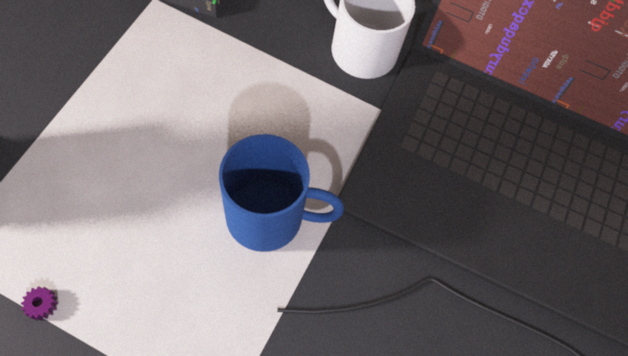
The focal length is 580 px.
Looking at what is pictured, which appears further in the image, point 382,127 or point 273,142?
point 382,127

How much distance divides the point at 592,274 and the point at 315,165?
0.304 meters

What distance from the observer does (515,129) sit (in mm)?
650

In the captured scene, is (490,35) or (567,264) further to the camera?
(490,35)

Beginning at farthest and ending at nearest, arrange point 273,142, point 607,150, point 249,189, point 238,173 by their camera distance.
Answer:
point 607,150 > point 249,189 > point 238,173 > point 273,142

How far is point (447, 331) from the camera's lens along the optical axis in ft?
1.861

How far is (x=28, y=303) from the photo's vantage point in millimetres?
531

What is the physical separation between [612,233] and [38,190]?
1.949ft

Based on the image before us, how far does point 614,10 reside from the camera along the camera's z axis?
0.563 meters

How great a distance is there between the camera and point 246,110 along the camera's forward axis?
646 mm

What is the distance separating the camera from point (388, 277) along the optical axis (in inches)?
23.00

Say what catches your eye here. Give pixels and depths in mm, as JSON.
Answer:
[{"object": "gear", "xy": [34, 300], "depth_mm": 537}, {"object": "mug", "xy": [269, 189], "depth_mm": 606}]

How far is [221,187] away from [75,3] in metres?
0.348

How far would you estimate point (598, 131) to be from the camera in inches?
25.95

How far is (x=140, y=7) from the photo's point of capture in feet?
2.261

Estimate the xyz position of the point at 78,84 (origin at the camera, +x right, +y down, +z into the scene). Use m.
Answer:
(-0.260, -0.103, 0.641)

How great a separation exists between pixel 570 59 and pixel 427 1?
0.197 metres

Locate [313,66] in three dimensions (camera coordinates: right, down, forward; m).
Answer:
(0.000, -0.130, 0.677)
